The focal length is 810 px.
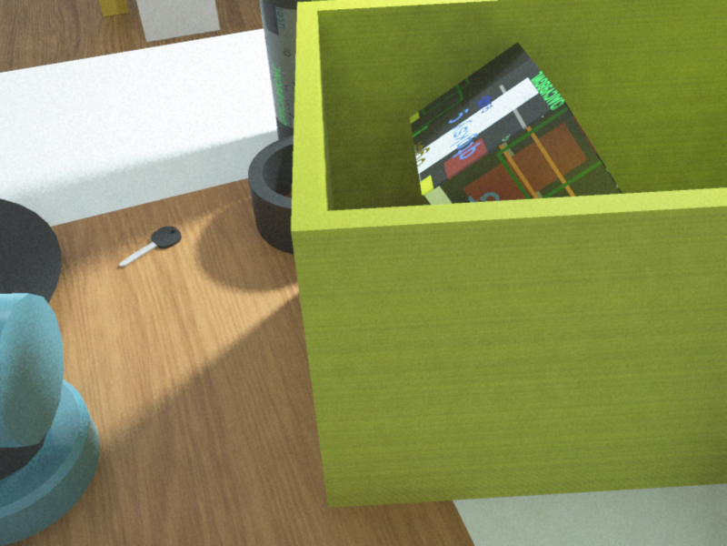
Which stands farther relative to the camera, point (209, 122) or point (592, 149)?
point (209, 122)

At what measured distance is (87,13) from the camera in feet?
7.971

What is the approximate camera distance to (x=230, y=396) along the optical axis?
1.783ft

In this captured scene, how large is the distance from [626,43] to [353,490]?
0.310 meters

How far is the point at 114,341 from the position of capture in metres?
0.582

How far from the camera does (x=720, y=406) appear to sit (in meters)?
0.427

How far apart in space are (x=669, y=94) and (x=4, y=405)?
1.403ft

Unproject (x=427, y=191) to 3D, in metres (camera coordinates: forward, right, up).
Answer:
(0.385, 0.030, 0.039)

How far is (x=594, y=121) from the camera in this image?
524mm

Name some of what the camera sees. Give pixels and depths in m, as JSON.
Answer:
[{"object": "key", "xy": [158, 240], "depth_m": 0.653}, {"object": "box", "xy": [504, 139], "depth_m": 0.373}]

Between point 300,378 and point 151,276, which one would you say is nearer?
point 300,378

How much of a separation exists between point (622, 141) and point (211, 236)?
325mm

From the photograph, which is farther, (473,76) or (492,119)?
(473,76)

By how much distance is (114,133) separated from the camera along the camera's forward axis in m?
0.770

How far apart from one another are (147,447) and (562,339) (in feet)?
0.918

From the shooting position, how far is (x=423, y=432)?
0.432 m

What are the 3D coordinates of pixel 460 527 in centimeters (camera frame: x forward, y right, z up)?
(47.0, 5.6, -14.7)

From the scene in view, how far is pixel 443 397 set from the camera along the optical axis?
41.1cm
